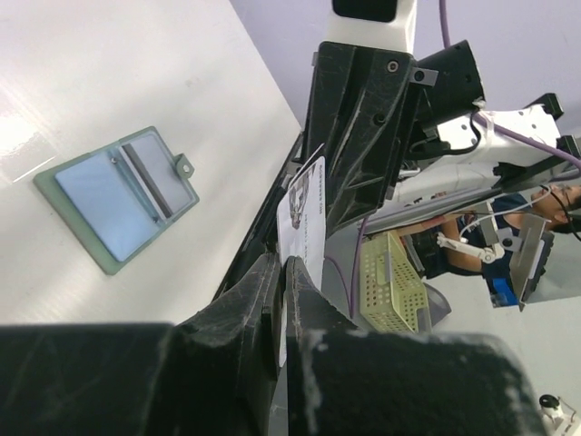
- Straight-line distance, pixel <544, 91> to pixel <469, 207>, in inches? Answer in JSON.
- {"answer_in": 11.2}
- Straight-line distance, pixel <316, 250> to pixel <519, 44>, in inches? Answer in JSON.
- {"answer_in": 30.8}
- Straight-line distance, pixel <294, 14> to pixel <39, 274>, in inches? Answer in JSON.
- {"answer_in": 25.8}
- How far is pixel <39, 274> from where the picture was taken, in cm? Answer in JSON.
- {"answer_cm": 27.2}
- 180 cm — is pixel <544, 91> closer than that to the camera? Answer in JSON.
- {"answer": true}
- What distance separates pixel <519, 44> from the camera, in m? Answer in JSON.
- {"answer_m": 0.699}
